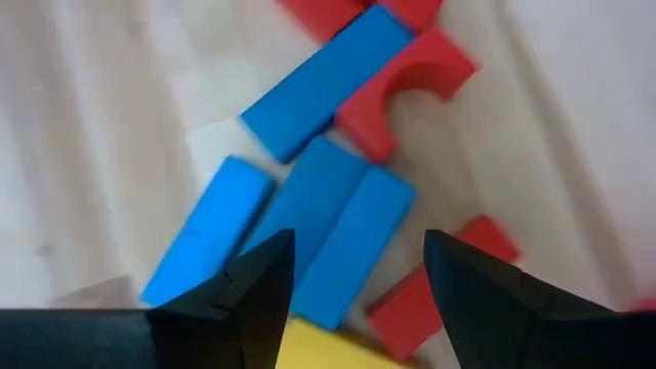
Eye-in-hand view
estimated depth of the red arch block at pixel column 405, row 86	0.17m
estimated depth of the yellow block at pixel column 313, row 350	0.14m
estimated depth of the spot at pixel column 426, row 96	0.17m
estimated depth of the spot at pixel column 364, row 76	0.16m
estimated depth of the spot at pixel column 320, row 331	0.14m
estimated depth of the spot at pixel column 160, row 198	0.16m
the spot at pixel column 570, row 144 camera distance	0.17m
